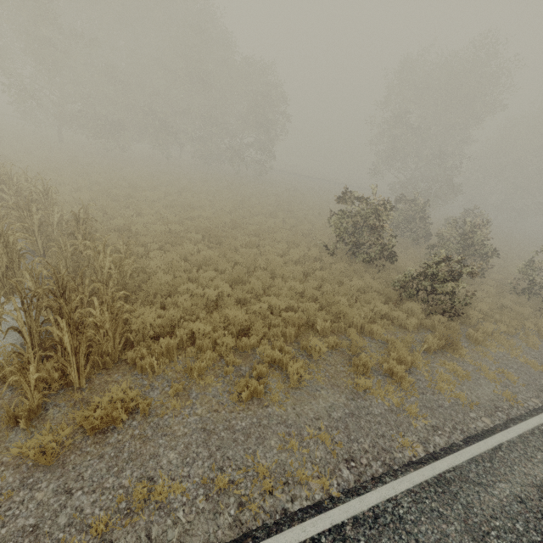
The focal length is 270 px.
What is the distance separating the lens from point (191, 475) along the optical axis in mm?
4043

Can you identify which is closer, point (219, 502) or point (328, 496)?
point (219, 502)

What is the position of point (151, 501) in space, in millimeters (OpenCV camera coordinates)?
(-1617, 3102, 3656)

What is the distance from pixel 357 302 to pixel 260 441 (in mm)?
6859

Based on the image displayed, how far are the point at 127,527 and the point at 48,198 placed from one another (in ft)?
35.5

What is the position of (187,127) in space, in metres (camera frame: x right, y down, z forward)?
(-8.52, -14.51, 27.39)

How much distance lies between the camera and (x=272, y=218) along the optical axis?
18719 mm

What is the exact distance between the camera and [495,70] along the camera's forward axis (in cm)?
2577

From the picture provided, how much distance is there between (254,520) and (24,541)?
268 centimetres

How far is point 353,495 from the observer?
4152mm

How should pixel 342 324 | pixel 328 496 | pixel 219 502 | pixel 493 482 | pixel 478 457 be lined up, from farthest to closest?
pixel 342 324
pixel 478 457
pixel 493 482
pixel 328 496
pixel 219 502

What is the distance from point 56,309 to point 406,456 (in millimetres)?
7243

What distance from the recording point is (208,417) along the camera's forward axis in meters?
4.91

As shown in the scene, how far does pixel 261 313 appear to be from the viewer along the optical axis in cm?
800

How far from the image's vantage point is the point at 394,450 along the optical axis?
16.7 feet

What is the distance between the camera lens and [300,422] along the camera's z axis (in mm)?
5230

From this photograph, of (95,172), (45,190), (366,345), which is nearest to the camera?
(366,345)

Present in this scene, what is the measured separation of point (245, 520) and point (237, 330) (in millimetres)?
4043

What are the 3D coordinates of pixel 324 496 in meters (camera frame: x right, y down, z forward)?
(0.81, 3.43, 4.13)

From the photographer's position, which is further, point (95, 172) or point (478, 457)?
point (95, 172)

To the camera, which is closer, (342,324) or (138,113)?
(342,324)

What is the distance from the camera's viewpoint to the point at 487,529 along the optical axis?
13.3ft
